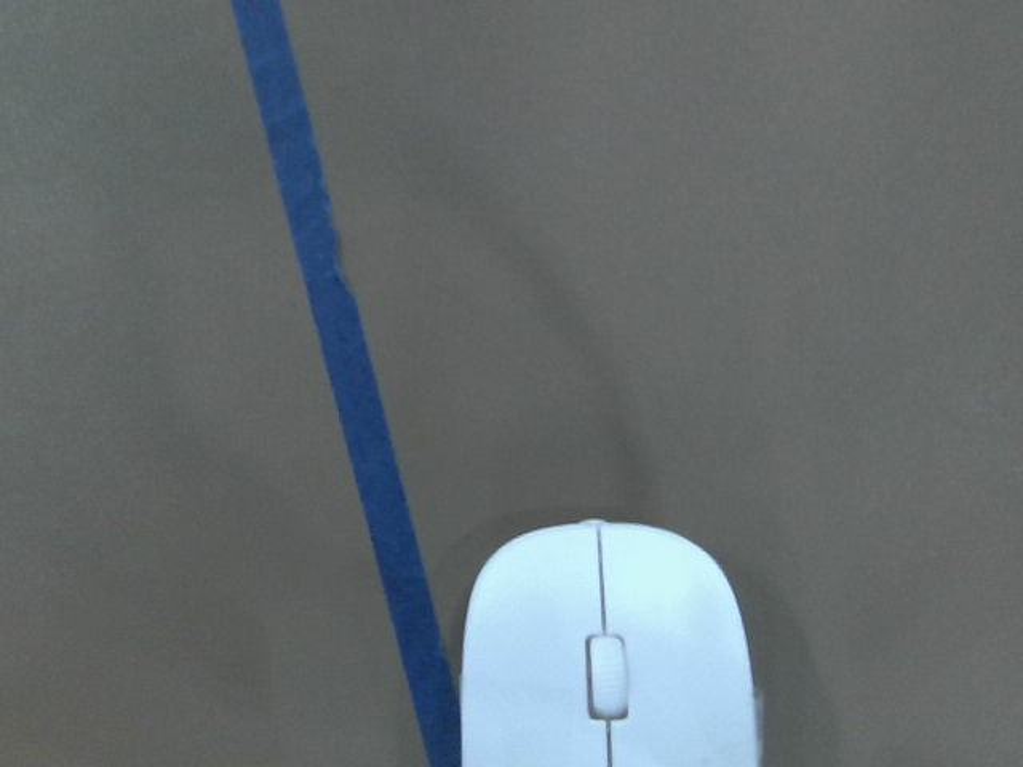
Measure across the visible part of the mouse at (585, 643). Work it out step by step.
Real size ~ 5.6 cm
Edge pixels: (464, 643), (745, 643)
Size in pixels = 745 - 464 = 281 px
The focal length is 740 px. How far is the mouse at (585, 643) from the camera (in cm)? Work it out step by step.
Depth = focal length * real size / size in pixels = 740 * 5.6 / 281 = 14.7 cm
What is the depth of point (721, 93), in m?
0.157
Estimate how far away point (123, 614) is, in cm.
17.4
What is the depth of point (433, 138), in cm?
16.0
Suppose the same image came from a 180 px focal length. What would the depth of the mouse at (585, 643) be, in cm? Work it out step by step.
Depth = focal length * real size / size in pixels = 180 * 5.6 / 281 = 3.6 cm
